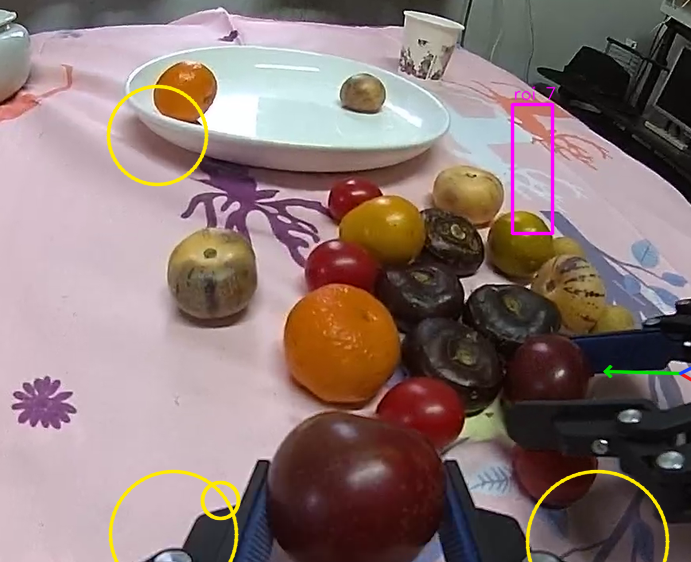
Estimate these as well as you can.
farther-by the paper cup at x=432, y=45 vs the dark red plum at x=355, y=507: 426mm
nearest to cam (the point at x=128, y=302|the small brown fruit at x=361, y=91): The point at x=128, y=302
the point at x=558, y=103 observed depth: 1334mm
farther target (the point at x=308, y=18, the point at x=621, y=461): The point at x=308, y=18
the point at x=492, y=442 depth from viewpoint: 180mm
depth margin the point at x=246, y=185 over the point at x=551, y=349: 110mm
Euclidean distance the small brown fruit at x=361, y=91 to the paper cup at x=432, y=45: 176mm
